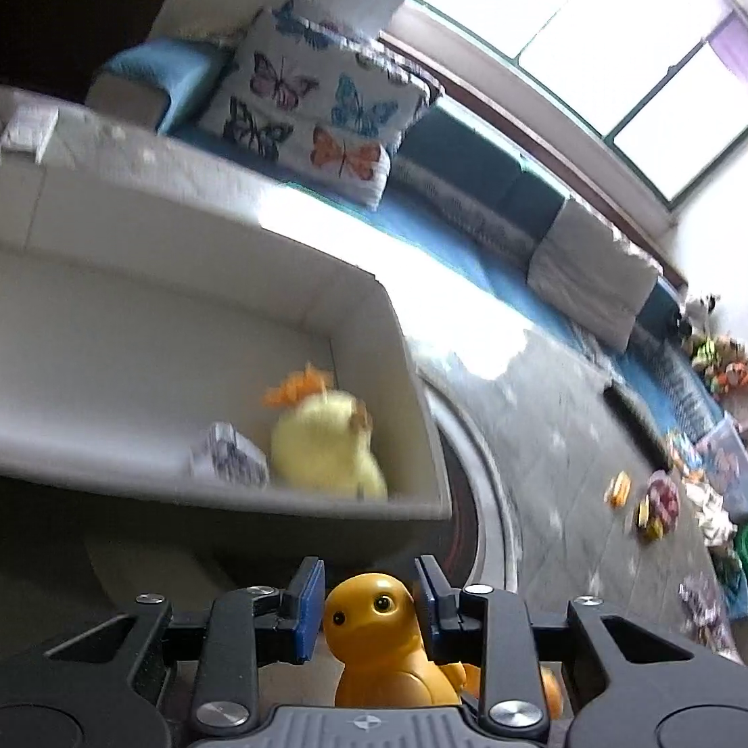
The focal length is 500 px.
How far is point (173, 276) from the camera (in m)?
0.30
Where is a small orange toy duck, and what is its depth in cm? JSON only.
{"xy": [380, 638], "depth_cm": 14.2}
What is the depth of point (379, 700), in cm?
13.6
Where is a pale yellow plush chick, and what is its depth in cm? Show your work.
Position in the image: (325, 446)
Endpoints: (270, 449), (372, 426)
Span in the image = sqrt((372 - 270)^2 + (449 - 426)^2) = 105 px
Real span: about 5.4 cm
Distance = focal length * real span / span in the image = 500 * 5.4 / 105 = 25.7 cm
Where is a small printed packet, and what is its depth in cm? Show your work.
Position in the image: (230, 457)
Endpoints: (197, 448), (266, 458)
Span in the image = sqrt((266 - 197)^2 + (458 - 448)^2) = 70 px
Real span: about 3.4 cm
Distance = focal length * real span / span in the image = 500 * 3.4 / 70 = 24.3 cm
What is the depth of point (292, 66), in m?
1.13
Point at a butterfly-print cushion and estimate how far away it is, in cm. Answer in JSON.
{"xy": [312, 122], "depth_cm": 123.5}
